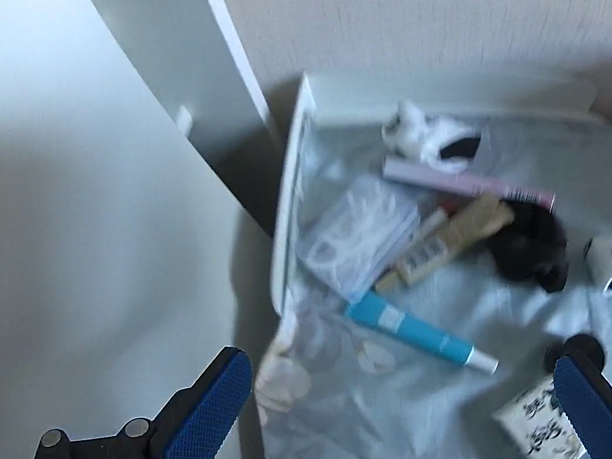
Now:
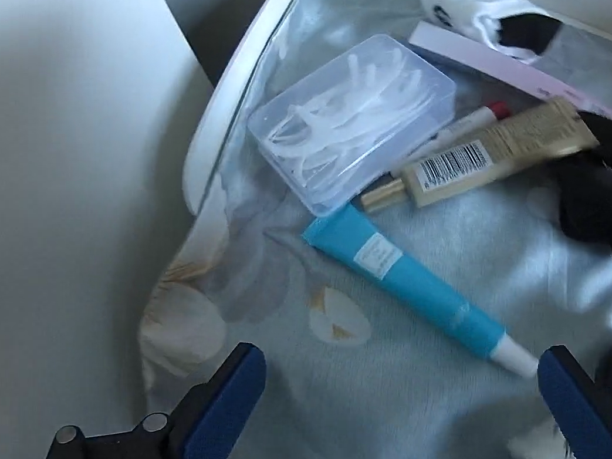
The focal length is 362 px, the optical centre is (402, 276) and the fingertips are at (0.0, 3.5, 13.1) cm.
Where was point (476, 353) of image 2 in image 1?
[458, 363]
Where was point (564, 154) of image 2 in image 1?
[492, 233]
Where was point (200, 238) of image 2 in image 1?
[285, 328]
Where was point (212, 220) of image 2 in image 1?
[289, 316]
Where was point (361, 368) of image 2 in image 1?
[394, 384]
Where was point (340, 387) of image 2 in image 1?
[385, 397]
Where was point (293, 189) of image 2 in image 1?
[333, 288]
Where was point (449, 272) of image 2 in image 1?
[435, 318]
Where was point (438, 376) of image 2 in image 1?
[439, 381]
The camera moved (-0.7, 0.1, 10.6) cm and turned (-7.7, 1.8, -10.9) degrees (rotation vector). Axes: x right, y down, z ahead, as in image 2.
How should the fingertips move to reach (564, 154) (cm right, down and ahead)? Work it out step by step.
Same point in image 1: (492, 233)
Lens distortion: too large to triangulate
Estimated depth ≈ 15.5 cm
Right of the camera ≈ 7.9 cm
Down from the camera ≈ -5.9 cm
From the fingertips = (right, down, depth) - fingertips = (7.9, -5.9, 15.5) - (0.0, 3.5, 13.1) = (7.9, -9.4, 2.4) cm
If I closed now, would that point be between the fingertips? no
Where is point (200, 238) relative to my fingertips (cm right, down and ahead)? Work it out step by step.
Same point in image 1: (285, 328)
Lens distortion: too large to triangulate
Estimated depth ≈ 14.6 cm
Right of the camera ≈ -9.2 cm
Down from the camera ≈ -1.7 cm
From the fingertips = (right, down, depth) - fingertips = (-9.2, -1.7, 14.6) - (0.0, 3.5, 13.1) = (-9.2, -5.2, 1.5) cm
If I closed now, would that point be between the fingertips? no
